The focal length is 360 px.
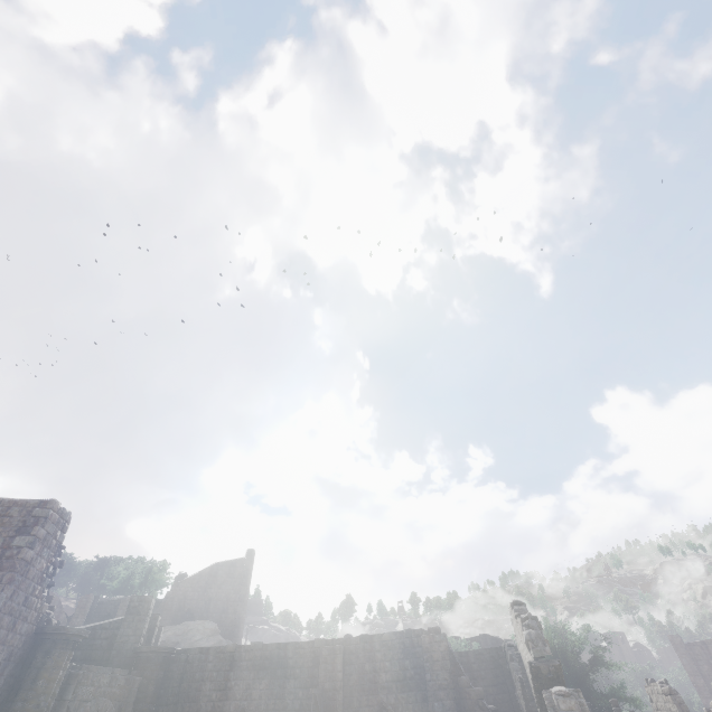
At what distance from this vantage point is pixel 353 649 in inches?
765

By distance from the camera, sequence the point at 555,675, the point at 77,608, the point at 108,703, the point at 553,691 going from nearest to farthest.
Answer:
the point at 553,691 → the point at 555,675 → the point at 108,703 → the point at 77,608

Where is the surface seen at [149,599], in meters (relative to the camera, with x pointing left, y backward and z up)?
(13.07, -22.62, -15.42)

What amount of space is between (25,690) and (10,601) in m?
3.88

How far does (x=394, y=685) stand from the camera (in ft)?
59.3

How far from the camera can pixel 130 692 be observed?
1895 centimetres

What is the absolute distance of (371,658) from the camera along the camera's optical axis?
19006 mm

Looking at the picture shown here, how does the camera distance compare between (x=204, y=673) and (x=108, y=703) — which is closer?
(x=108, y=703)

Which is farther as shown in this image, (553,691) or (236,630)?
(236,630)

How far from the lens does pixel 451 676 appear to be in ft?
57.6

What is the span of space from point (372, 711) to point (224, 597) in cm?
4199

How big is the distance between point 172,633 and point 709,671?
64928mm

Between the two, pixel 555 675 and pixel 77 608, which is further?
pixel 77 608

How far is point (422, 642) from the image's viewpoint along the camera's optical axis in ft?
61.3

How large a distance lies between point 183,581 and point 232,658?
121ft

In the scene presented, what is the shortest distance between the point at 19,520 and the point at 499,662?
29.6m

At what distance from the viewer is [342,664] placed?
62.0 feet

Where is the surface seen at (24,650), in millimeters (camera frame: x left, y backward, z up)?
(13941, -15004, -12396)

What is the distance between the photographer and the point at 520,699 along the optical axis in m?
21.0

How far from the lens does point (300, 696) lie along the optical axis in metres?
18.7

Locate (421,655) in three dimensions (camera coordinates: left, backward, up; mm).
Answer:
(-3408, -18586, -15589)

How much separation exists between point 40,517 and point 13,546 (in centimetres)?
123

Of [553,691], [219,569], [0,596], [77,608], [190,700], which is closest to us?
[553,691]
